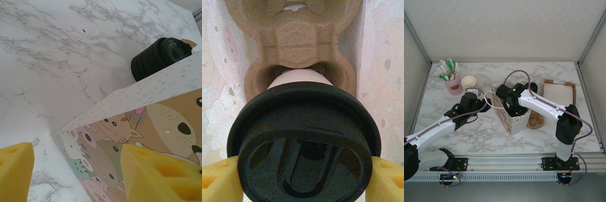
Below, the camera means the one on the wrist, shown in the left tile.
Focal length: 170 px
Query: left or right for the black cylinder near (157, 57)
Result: Right, that's it.
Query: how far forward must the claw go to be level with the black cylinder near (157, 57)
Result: 24.0 cm more.
